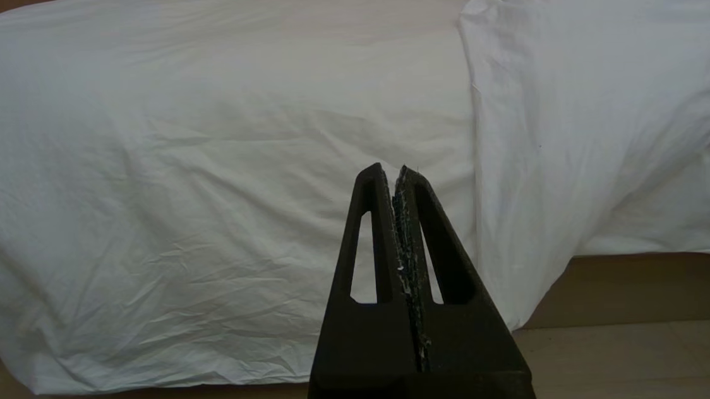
spatial distance the surface at (x=185, y=234) to the duvet @ (x=179, y=158) ... 10cm
camera range to the surface at (x=47, y=192) ... 51cm
point-to-point distance the surface at (x=644, y=305)–the surface at (x=501, y=142) ... 66cm
the duvet @ (x=179, y=158) range from camera ... 51cm
the surface at (x=67, y=40) distance from the surface at (x=306, y=201) ... 43cm
the surface at (x=306, y=201) depth (from camera) ... 53cm
real distance the surface at (x=188, y=238) to the surface at (x=47, y=192) ... 18cm
